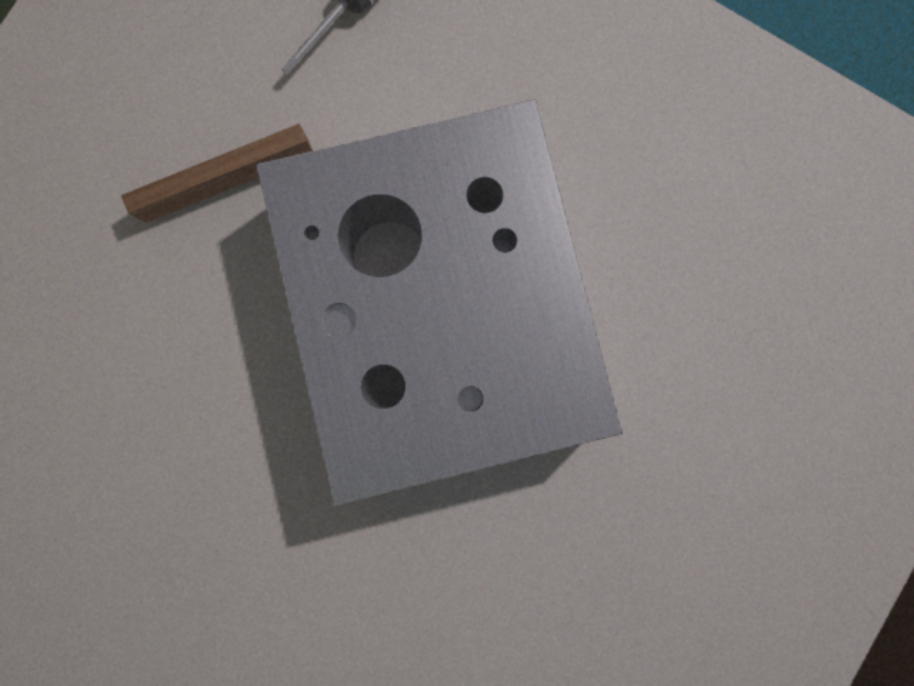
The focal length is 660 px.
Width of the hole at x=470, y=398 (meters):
0.013 meters
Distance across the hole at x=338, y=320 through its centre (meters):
0.018 meters
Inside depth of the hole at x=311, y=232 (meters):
0.011 meters
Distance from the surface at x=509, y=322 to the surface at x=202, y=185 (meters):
0.192 meters
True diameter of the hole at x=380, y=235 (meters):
0.043 meters
